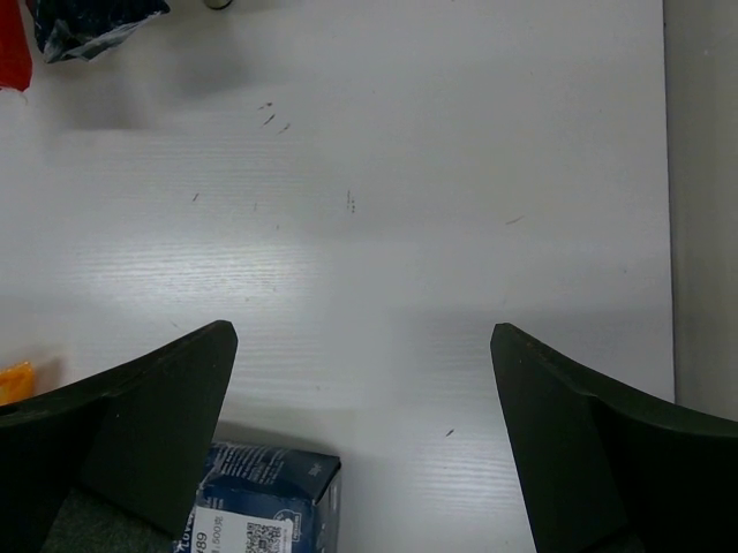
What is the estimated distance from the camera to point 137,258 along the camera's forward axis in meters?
0.345

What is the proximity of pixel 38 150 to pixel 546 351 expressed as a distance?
16.03 inches

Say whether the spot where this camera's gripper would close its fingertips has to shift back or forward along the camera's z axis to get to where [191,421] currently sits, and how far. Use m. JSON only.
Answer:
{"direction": "back", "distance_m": 0.033}

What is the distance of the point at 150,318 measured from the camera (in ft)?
1.126

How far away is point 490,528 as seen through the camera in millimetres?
327

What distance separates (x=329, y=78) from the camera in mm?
343

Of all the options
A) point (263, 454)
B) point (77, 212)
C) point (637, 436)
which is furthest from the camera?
point (77, 212)

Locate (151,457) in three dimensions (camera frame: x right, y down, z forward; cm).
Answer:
(-4.9, 4.0, 9.6)

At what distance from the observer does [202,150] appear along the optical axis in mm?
345

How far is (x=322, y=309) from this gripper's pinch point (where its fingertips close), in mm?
192

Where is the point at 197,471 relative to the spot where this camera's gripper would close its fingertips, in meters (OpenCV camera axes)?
(-0.043, 0.034, -0.028)

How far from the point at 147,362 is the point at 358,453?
0.849 ft

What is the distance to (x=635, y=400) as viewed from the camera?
0.083 metres

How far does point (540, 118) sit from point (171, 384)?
318mm

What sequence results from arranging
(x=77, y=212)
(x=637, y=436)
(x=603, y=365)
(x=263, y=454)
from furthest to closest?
(x=77, y=212)
(x=603, y=365)
(x=263, y=454)
(x=637, y=436)

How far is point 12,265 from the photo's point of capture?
0.349 meters

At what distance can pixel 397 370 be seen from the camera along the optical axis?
33.4cm

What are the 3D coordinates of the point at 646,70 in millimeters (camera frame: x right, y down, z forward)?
(198, -150, 332)

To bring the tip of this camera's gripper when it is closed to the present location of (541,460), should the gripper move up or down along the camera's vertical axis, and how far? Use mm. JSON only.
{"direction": "down", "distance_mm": 24}

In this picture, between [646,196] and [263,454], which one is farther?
[646,196]

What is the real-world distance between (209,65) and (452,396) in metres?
0.313

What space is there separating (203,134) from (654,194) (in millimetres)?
341

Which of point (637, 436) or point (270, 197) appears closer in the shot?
point (637, 436)

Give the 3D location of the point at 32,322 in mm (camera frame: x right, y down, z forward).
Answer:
(-269, 38, 347)

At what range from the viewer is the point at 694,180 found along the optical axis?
0.327 meters

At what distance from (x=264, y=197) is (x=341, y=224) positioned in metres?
0.062

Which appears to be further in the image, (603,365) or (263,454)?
(603,365)
